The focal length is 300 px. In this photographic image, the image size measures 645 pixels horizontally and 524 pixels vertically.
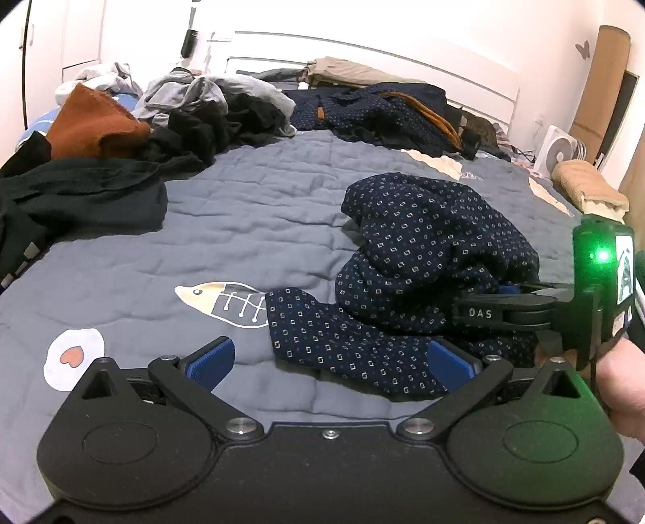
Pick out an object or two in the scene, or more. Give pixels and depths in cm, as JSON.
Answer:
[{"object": "grey-blue quilt", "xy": [250, 225], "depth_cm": 36.9}, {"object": "white headboard", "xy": [363, 53], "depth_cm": 133.9}]

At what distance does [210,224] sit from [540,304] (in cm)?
36.2

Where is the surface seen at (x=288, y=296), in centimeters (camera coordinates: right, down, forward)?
(-3.8, 2.8, 26.8)

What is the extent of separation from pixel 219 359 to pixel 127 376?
0.145ft

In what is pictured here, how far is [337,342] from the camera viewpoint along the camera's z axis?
244 mm

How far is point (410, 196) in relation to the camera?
290 millimetres

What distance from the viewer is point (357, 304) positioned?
283 mm

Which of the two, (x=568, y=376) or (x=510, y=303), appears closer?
(x=568, y=376)

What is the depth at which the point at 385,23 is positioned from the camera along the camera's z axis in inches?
48.49

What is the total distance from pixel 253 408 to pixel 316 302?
11.6 centimetres

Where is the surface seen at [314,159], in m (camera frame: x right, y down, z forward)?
(-0.032, -0.218, 0.590)

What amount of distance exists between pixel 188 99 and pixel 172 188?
0.210 meters

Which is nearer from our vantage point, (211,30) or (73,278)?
(73,278)

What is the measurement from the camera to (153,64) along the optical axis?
1387 millimetres

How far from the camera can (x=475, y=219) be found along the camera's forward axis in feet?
1.016

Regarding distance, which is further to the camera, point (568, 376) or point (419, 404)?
point (419, 404)

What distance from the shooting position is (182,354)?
0.220m

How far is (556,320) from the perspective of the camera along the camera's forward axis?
161 millimetres
